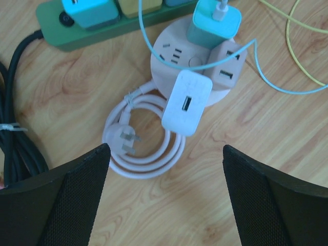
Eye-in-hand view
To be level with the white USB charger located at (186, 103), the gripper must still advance 2 in.
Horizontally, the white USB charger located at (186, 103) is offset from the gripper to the right.
